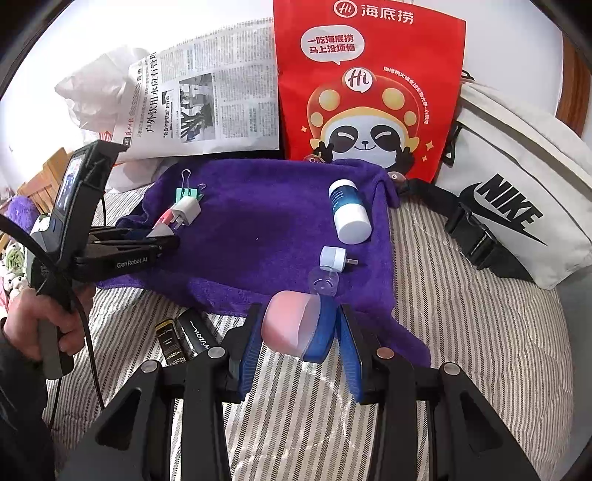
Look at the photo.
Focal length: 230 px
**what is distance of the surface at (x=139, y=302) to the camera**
About 8.1 inches

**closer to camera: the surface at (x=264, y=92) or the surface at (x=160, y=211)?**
The surface at (x=264, y=92)

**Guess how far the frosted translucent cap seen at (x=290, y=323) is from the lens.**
About 4.1 inches

